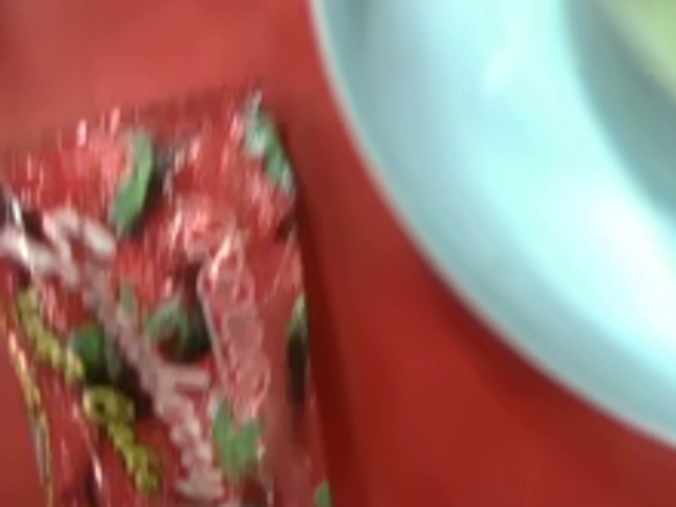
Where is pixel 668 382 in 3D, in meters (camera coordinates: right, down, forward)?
(0.056, 0.022, 0.163)

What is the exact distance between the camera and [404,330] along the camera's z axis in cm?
17.1

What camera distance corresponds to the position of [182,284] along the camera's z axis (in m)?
0.17

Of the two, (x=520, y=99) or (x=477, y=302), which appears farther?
(x=520, y=99)

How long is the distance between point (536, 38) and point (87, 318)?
0.09m

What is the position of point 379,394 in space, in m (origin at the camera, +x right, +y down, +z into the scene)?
(0.007, 0.024, 0.168)

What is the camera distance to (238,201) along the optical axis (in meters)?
0.17

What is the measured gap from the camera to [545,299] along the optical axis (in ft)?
0.55

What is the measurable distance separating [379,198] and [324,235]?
1.2 cm

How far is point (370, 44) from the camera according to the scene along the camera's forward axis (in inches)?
6.98

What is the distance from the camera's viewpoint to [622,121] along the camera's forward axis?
6.78 inches

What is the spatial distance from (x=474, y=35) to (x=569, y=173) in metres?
0.03

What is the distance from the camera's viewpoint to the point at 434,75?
18.1 cm

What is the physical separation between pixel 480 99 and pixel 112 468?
3.48 inches

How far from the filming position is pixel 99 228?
0.557 feet

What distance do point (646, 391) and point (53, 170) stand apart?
10.6 centimetres

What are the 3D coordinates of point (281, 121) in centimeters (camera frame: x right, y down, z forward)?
(-1.0, -2.4, 18.2)

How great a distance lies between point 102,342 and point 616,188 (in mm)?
91

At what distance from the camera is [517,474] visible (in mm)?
165

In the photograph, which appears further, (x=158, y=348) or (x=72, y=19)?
(x=72, y=19)

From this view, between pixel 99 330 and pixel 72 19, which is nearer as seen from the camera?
pixel 99 330
